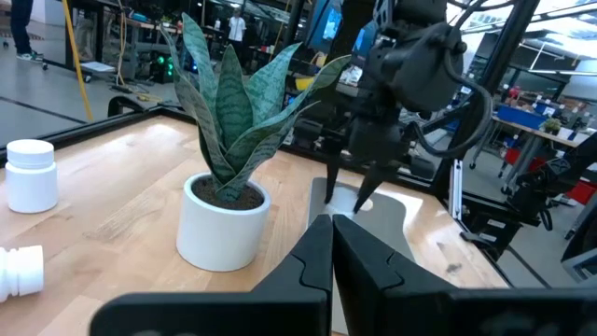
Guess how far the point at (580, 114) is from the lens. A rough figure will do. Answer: approximately 422 cm
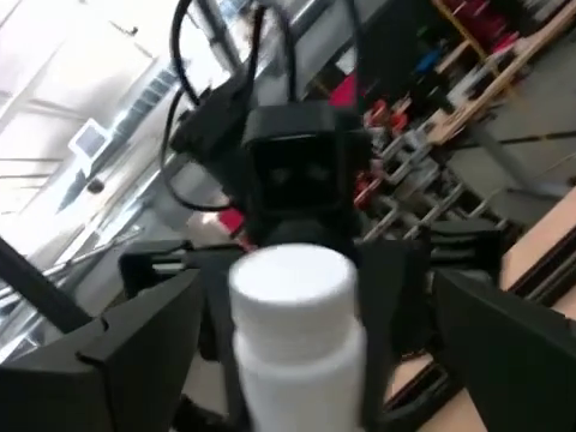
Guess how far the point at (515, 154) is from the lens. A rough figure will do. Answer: approximately 300 cm
